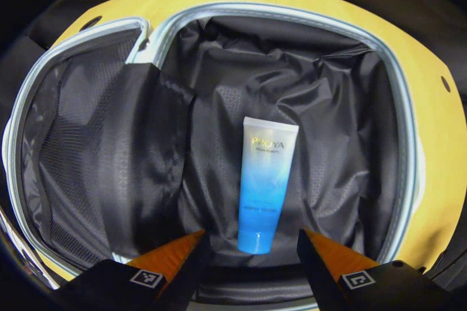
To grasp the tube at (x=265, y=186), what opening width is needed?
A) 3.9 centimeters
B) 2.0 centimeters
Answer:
A)
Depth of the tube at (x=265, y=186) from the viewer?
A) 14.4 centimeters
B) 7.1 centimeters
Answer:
A)
